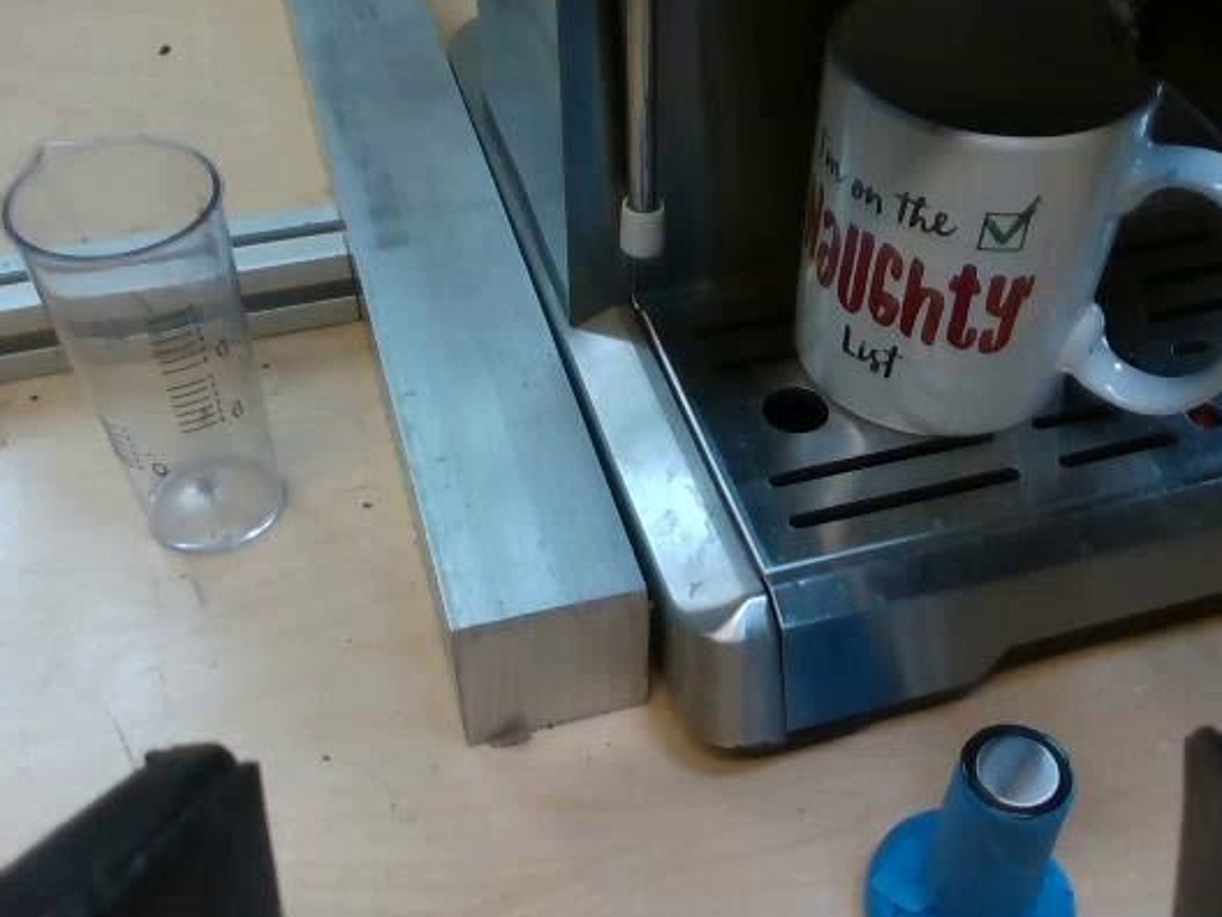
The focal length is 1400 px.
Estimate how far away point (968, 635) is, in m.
0.367
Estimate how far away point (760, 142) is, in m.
0.390
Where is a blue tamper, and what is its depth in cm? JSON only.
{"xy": [980, 871], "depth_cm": 31.1}
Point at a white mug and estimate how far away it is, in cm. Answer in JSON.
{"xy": [989, 246], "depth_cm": 33.5}
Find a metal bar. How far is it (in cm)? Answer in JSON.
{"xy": [443, 348], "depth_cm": 41.4}
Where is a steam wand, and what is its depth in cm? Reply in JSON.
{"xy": [635, 107], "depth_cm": 36.7}
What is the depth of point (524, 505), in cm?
37.2
